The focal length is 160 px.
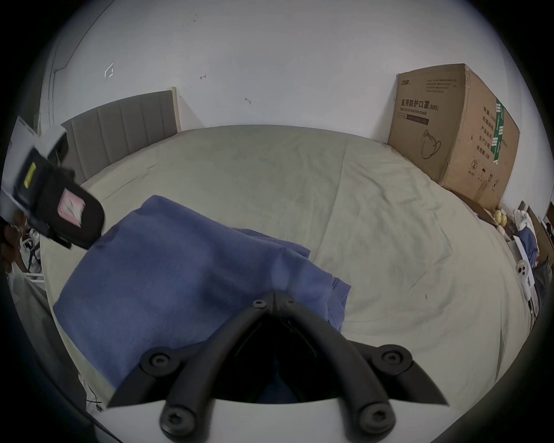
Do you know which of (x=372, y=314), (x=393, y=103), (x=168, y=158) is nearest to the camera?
(x=372, y=314)

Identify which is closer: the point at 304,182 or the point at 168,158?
the point at 304,182

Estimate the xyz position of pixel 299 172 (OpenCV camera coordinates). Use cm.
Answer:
(4.5, -10.0, 31.8)

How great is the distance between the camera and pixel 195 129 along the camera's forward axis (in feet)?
3.139

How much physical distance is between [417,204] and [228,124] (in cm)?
114.8

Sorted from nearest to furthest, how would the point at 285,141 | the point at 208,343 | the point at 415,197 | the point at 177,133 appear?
the point at 208,343 < the point at 415,197 < the point at 285,141 < the point at 177,133

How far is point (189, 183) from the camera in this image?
284 mm

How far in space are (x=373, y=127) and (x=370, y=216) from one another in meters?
0.953

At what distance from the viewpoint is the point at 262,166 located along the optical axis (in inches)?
13.26

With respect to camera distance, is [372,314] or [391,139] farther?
[391,139]

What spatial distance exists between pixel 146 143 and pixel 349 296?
1.211 meters

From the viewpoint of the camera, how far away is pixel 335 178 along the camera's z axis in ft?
0.996

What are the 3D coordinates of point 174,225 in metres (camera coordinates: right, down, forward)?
(-0.108, 0.004, 0.151)

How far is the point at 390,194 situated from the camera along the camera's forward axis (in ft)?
0.898

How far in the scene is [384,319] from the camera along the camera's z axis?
0.356 feet

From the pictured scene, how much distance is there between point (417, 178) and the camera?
371mm

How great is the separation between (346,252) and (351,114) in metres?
1.003

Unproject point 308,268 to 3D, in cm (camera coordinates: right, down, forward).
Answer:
(2.6, 3.8, 12.9)

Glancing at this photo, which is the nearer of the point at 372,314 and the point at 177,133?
the point at 372,314

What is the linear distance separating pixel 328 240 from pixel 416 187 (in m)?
0.349

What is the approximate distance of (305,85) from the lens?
0.737 metres

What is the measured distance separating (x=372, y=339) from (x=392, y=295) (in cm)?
5.1

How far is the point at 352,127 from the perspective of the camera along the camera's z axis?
84.2 centimetres
